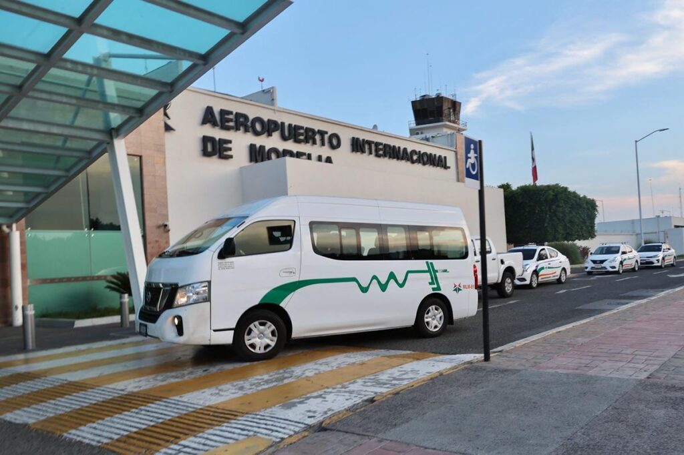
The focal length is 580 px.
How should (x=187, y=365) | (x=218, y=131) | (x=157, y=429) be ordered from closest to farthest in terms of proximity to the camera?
1. (x=157, y=429)
2. (x=187, y=365)
3. (x=218, y=131)

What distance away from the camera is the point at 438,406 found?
5.49 metres

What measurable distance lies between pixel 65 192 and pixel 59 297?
3.17 meters

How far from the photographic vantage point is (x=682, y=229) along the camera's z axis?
7275cm

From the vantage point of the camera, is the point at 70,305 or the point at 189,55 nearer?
the point at 189,55

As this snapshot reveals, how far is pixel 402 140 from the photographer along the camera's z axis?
30578 millimetres

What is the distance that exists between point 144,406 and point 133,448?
126 cm

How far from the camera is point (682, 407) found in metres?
5.04

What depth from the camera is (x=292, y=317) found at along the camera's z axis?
863 cm

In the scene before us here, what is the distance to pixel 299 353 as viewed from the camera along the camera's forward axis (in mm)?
8953

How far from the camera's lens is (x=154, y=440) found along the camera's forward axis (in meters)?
5.06

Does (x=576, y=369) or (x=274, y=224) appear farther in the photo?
(x=274, y=224)

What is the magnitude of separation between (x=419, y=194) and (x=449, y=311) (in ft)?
56.4

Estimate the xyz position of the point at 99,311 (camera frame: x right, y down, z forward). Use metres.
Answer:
(-7.24, 2.51, 17.25)

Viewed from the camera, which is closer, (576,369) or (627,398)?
(627,398)

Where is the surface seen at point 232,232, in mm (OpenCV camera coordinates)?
(-1570, 72, 8289)

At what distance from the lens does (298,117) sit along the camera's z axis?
2497 centimetres

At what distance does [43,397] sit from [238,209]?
12.7 feet

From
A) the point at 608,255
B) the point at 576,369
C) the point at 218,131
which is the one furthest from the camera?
the point at 608,255

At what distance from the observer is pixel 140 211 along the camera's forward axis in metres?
19.5

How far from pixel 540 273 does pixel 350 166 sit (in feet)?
31.8

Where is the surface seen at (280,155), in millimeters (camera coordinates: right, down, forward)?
(-2552, -3026, 24078)

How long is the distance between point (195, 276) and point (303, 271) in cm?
167
